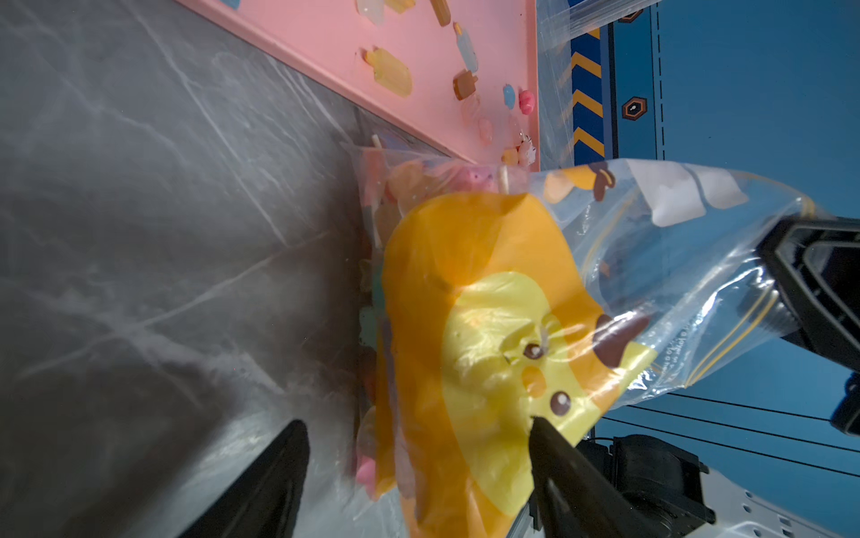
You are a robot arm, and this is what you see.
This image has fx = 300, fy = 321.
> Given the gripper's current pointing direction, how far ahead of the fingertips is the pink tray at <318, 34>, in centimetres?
About 9.4 centimeters.
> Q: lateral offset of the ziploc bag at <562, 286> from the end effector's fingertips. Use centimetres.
Right: 5.1 centimeters.
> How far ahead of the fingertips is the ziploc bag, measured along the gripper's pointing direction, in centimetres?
About 3.2 centimeters.
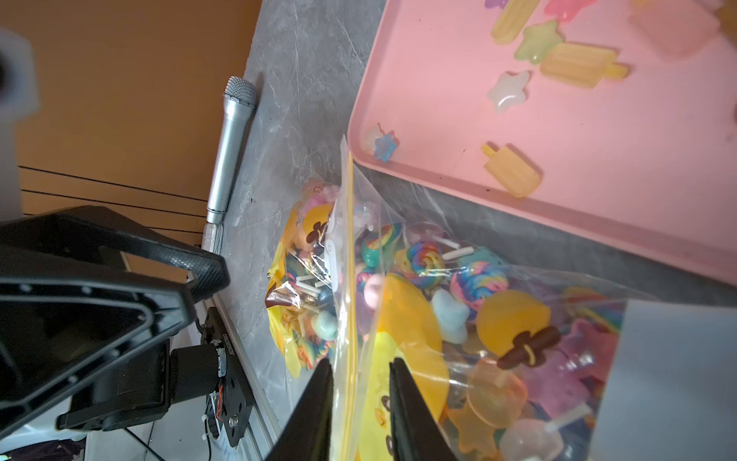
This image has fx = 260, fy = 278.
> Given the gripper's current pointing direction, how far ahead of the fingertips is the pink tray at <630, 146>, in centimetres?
About 5.1 centimeters.
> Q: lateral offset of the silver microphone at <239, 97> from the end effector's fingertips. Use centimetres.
Left: 19.3 centimeters.
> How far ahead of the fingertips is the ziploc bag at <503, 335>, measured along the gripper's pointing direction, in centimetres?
About 1.3 centimeters.
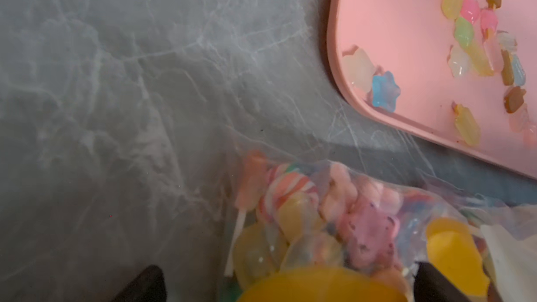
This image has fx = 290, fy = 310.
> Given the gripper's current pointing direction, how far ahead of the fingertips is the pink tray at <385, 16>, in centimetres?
About 11.1 centimeters.
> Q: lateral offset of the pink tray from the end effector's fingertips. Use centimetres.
Right: 5.4 centimeters.
